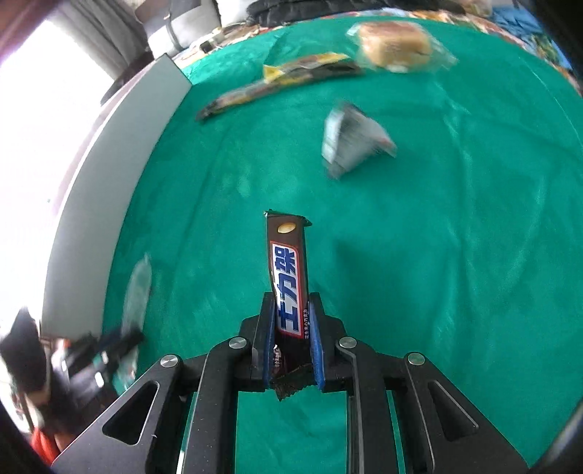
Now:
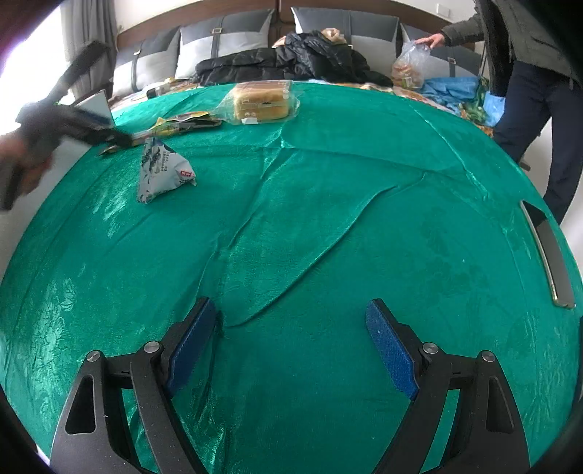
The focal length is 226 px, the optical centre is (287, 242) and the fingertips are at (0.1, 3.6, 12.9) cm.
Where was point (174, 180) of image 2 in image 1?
[371, 152]
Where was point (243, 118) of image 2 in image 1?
[391, 66]
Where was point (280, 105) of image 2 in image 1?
[428, 53]
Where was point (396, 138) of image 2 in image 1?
[526, 98]
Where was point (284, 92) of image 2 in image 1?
[427, 38]
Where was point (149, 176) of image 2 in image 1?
[339, 147]
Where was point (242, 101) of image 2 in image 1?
[389, 48]
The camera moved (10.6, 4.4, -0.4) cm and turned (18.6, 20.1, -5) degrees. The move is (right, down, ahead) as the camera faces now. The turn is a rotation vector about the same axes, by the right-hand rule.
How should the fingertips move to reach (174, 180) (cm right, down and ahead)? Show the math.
In image 1: (371, 152)
Lens distortion: too large to triangulate
Depth by eye ~ 17.6 cm
Right of the camera ~ -10.0 cm
Down from the camera ~ -5.5 cm
From the fingertips = (right, down, depth) - fingertips = (-10.0, -5.5, 17.6) - (0.1, 3.6, 12.9) = (-10.1, -9.1, 4.7) cm
Would closing now pinch that exact spot? no
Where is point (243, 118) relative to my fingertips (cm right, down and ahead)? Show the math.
In image 1: (391, 66)
Lens distortion: too large to triangulate
Depth by eye ~ 25.5 cm
Right of the camera ~ -5.7 cm
Down from the camera ~ -16.0 cm
From the fingertips = (right, down, depth) - fingertips = (-5.7, -16.0, 25.5) - (0.1, 3.6, 12.9) = (-5.8, -19.6, 12.6) cm
Would closing now pinch that exact spot? no
